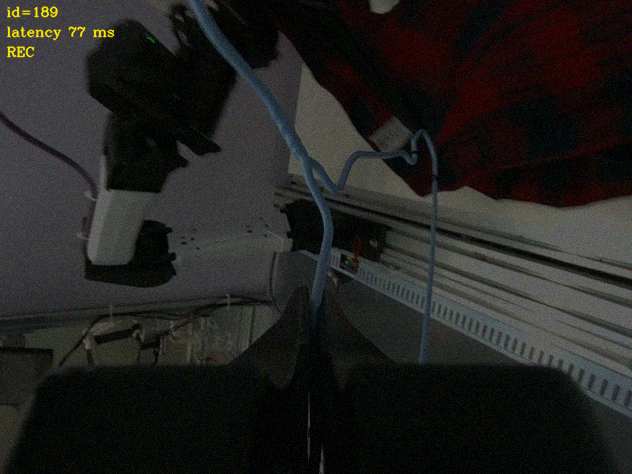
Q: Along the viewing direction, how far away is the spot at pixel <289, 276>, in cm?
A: Roughly 94.5 cm from the viewpoint.
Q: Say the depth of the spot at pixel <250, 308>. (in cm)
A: Approximately 109.0 cm.
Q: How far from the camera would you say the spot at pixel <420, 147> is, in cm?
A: The depth is 45.6 cm.
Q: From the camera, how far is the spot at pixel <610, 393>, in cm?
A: 41.2 cm.
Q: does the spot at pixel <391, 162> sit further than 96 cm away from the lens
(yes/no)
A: No.
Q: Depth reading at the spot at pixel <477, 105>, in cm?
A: I'd say 34.4 cm.
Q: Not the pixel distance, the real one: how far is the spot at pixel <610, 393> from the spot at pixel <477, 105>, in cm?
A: ~34.1 cm
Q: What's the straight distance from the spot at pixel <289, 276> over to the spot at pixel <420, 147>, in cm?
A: roughly 56.1 cm
